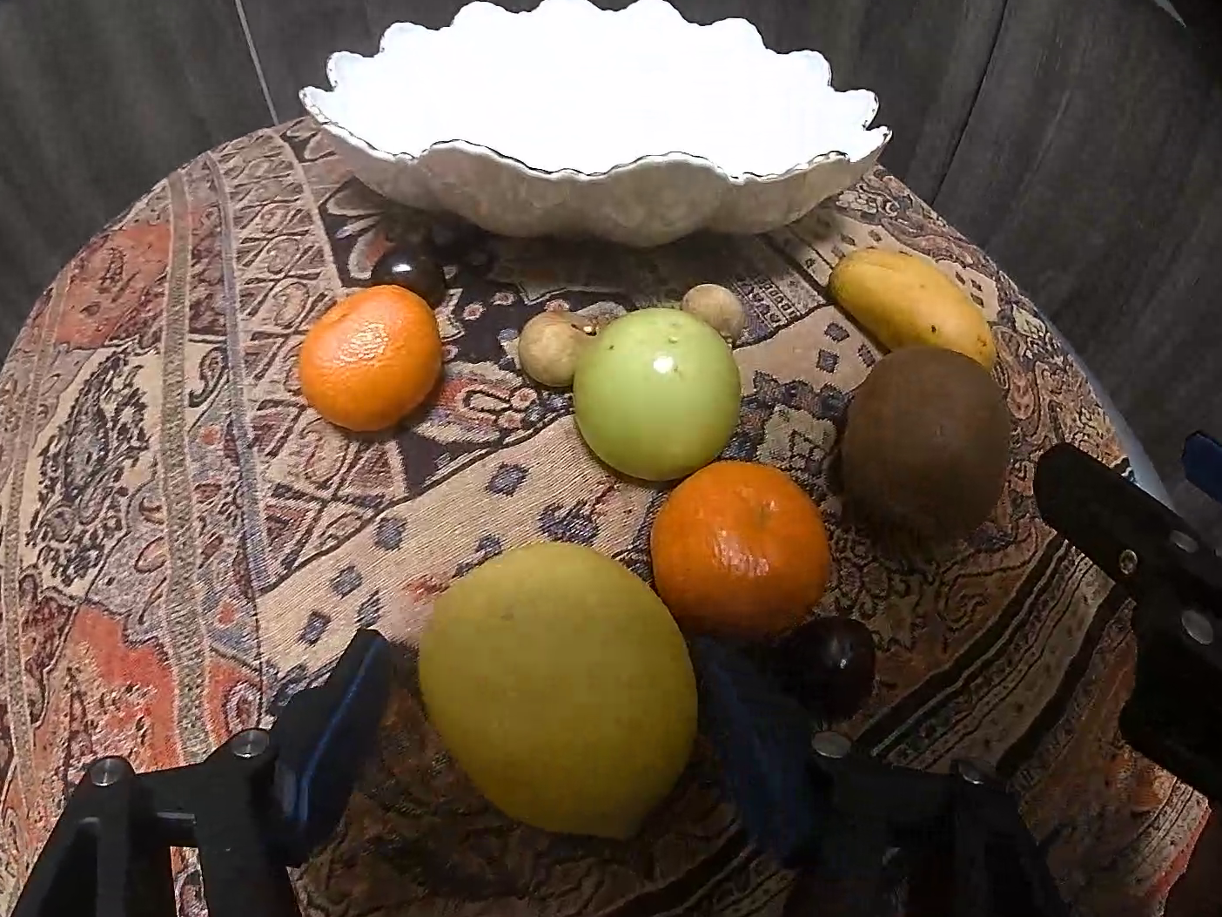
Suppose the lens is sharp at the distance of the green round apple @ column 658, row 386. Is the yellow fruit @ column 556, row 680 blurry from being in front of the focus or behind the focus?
in front of the focus
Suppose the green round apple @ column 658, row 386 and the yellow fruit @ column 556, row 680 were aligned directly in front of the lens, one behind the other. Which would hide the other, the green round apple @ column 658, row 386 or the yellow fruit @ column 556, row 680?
the yellow fruit
